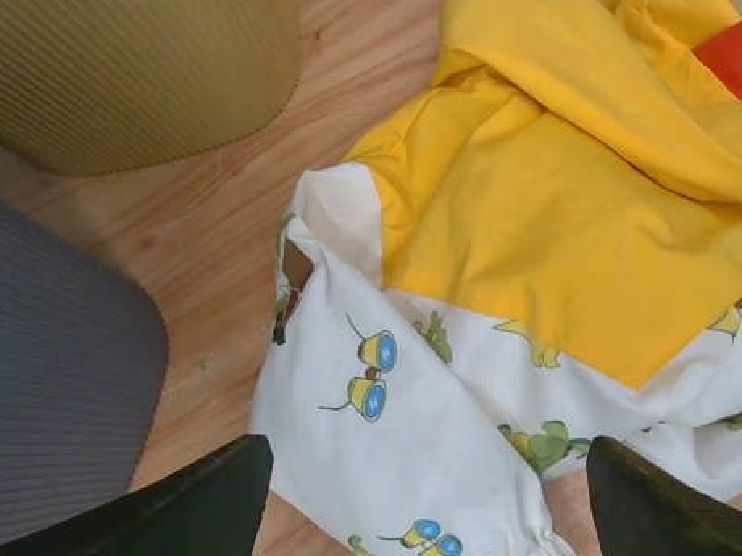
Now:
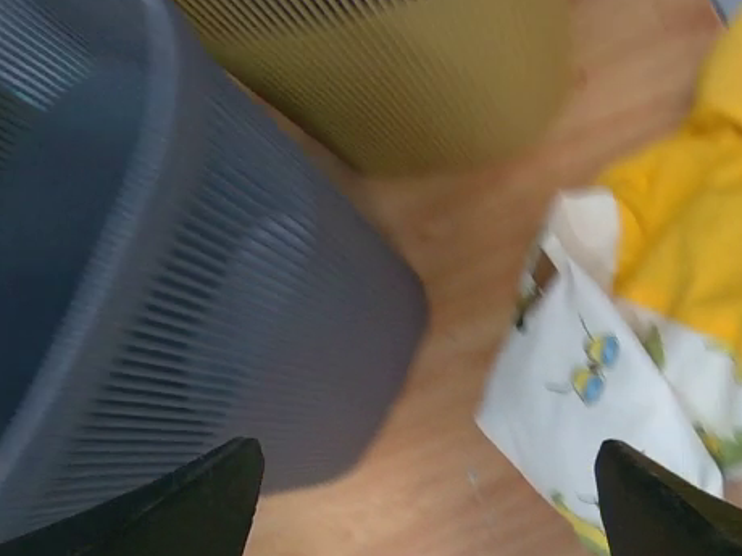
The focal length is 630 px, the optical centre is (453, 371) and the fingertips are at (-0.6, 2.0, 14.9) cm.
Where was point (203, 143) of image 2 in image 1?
out of view
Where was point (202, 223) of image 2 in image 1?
out of view
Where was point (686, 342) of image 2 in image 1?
[472, 328]
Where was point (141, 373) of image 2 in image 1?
out of view
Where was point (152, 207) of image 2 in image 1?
out of view
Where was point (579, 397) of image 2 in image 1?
[360, 414]
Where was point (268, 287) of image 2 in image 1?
out of view
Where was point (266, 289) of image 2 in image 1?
out of view
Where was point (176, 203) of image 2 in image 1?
out of view
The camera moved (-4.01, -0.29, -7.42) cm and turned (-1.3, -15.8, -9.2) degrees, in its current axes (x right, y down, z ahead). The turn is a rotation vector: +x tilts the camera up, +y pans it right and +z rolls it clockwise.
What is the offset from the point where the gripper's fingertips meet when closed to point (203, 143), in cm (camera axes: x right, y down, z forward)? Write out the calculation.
Same point in image 1: out of view, so can't triangulate
Depth by eye ≈ 21.7 cm
Right of the camera = (x − centre x) × depth ÷ focal length = (203 − 453) × 21.7 ÷ 630 = -8.6 cm
Down from the camera = (y − centre y) × depth ÷ focal length = (143 − 371) × 21.7 ÷ 630 = -7.9 cm
Offset = (right, down, depth) − fingertips = (-8.6, -7.9, 21.7) − (-0.6, 2.0, 14.9) = (-8.0, -9.9, 6.8) cm
If I closed now, would that point be between the fingertips? no
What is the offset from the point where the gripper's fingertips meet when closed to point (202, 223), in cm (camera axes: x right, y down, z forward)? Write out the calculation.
Same point in image 1: out of view, so can't triangulate
Depth by eye ≈ 23.1 cm
Right of the camera = (x − centre x) × depth ÷ focal length = (202 − 453) × 23.1 ÷ 630 = -9.2 cm
Down from the camera = (y − centre y) × depth ÷ focal length = (223 − 371) × 23.1 ÷ 630 = -5.4 cm
Offset = (right, down, depth) − fingertips = (-9.2, -5.4, 23.1) − (-0.6, 2.0, 14.9) = (-8.6, -7.4, 8.2) cm
If I closed now, would that point be between the fingertips? no
